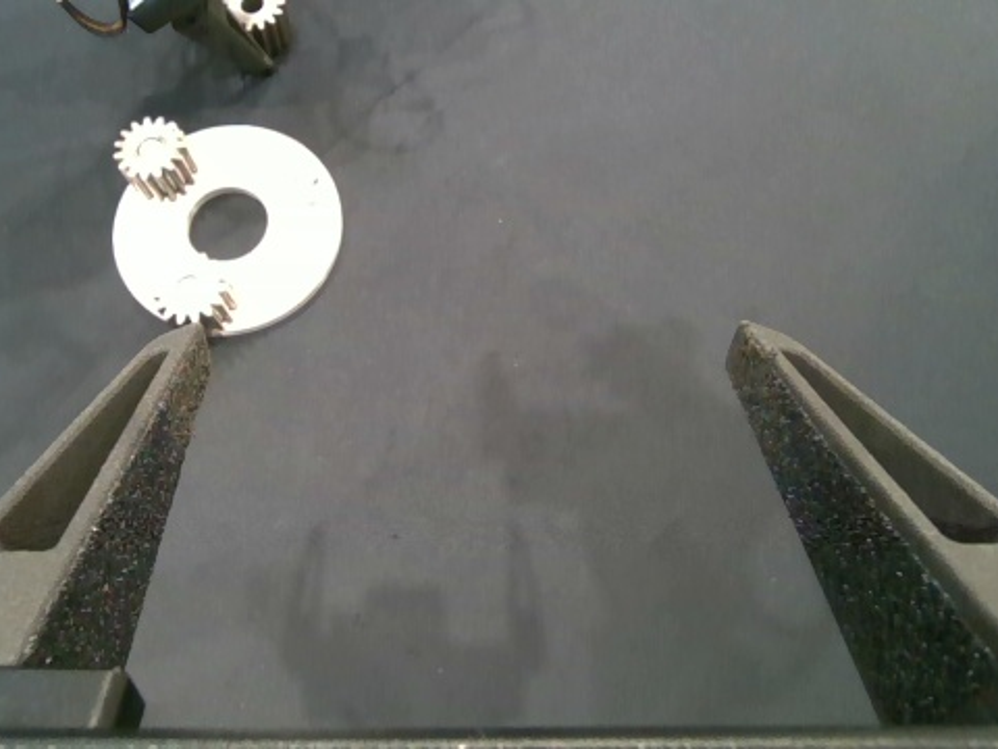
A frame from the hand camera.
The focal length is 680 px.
Query: Please work out how wide the gear at (154, 159) is.
Result: 4 cm
